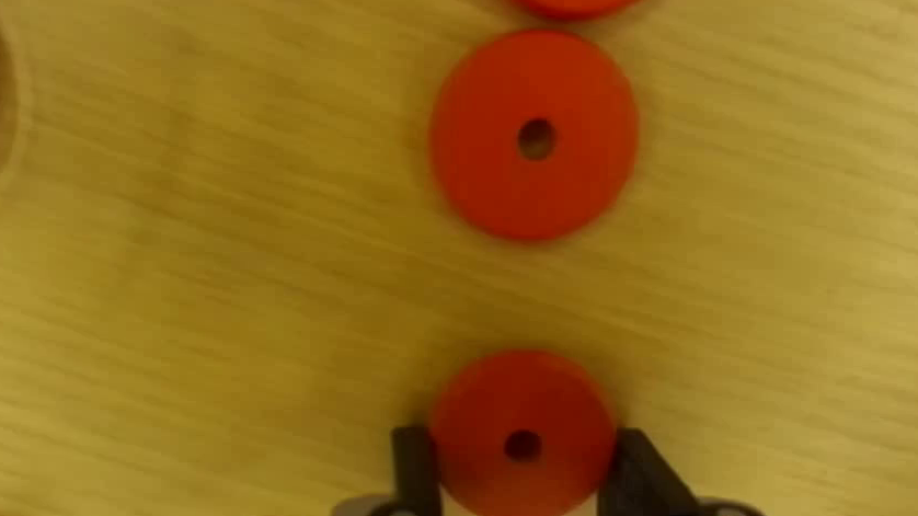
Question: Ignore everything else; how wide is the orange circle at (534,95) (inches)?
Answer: roughly 1.4 inches

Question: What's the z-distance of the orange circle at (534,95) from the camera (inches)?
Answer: Somewhere near 5.5 inches.

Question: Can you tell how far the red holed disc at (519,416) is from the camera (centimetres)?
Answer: About 16.1 centimetres from the camera.

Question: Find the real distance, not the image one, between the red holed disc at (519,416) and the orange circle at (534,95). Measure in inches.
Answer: approx 2.4 inches

